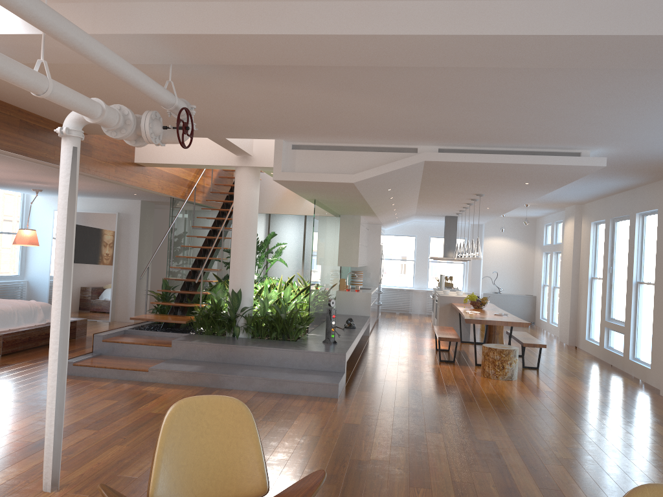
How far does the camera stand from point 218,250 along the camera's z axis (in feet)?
30.6

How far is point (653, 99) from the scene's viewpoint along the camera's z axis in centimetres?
406

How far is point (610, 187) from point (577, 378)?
113 inches

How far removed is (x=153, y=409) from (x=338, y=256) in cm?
615

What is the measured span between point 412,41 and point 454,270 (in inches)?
520

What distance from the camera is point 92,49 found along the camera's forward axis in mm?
2719

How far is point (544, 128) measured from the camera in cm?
507

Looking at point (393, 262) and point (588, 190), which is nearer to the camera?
point (588, 190)

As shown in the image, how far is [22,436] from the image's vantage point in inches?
170

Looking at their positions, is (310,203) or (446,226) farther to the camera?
(446,226)

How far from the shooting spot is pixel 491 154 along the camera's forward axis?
19.4 ft

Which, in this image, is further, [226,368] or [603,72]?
[226,368]

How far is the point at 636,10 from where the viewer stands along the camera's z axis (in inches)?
109

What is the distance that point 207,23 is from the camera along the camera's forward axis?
305 cm

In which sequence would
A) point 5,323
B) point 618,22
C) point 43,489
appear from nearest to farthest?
point 618,22 → point 43,489 → point 5,323

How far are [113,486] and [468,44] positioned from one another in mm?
3292

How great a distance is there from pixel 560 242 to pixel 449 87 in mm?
9687

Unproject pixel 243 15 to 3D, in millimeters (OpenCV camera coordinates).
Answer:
(-465, -1229, 3024)

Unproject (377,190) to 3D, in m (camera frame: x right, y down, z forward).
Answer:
(0.58, -0.73, 7.24)

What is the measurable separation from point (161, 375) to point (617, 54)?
5.23 metres

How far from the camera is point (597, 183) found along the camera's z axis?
8149mm

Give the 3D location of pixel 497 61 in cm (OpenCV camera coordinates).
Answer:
(93, -105, 322)

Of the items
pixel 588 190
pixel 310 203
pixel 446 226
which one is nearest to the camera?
pixel 588 190
